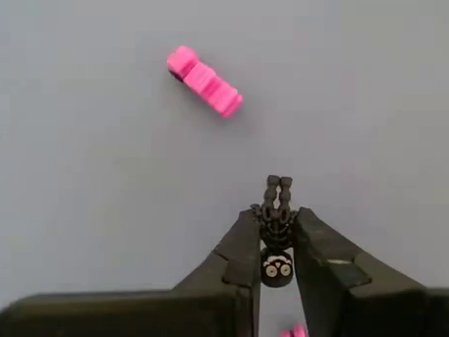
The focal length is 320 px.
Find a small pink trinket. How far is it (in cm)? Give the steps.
Pixel: (220, 94)
Edges: (172, 53), (236, 110)
Apparent span = √((236 - 172)² + (110 - 53)²) = 86 px
True span ≈ 3.5 cm
Distance = focal length · true span / apparent span = 320 · 3.5 / 86 = 13.0 cm
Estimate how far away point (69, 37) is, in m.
0.141
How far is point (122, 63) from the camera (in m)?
0.139
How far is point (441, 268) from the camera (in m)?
0.133
